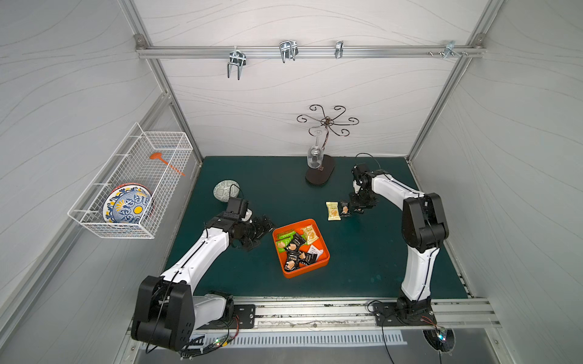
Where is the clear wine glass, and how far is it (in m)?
(315, 155), 0.966 m
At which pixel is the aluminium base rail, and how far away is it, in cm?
(272, 316), 76.1 cm
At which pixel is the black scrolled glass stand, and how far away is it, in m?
(318, 176), 1.153 m
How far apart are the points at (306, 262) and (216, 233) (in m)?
0.409
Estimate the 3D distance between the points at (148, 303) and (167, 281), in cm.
4.5
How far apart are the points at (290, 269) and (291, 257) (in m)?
0.043
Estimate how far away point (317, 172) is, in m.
1.158
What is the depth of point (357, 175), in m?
0.851
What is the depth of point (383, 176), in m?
0.708
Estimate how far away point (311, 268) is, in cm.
82.5
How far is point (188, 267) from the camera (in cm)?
46.3
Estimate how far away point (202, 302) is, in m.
0.555
